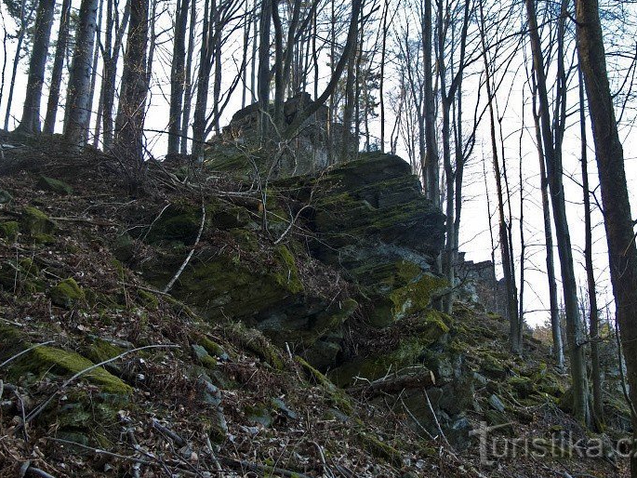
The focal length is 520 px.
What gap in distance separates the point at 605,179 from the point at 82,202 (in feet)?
20.0

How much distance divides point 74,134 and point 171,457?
6486 millimetres

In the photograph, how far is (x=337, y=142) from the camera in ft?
65.8

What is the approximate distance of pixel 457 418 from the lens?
6.29m

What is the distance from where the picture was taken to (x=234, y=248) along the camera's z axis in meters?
6.37

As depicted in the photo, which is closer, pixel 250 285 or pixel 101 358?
pixel 101 358

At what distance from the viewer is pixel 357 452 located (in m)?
4.13

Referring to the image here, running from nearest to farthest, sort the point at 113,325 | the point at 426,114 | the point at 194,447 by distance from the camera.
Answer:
the point at 194,447 < the point at 113,325 < the point at 426,114

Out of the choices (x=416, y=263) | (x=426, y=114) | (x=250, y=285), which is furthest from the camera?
(x=426, y=114)

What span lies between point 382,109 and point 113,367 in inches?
723

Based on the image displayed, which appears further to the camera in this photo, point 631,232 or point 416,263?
point 416,263

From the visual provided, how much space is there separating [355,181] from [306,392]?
4.63 m

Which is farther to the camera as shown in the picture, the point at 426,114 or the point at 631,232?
the point at 426,114

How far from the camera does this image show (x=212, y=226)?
6728mm

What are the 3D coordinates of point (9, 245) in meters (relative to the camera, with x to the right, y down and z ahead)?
(-2.83, 0.05, 4.76)

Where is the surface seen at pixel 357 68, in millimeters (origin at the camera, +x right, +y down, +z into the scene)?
(1236, -5394, 16223)

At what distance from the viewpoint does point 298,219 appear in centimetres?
766

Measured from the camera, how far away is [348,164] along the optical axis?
351 inches

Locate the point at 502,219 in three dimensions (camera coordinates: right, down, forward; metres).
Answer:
(4.85, -0.50, 13.56)

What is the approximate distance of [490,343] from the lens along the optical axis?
12.5m

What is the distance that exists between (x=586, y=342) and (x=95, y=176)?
25.1ft

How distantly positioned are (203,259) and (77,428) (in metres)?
3.40

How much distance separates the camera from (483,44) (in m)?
13.8
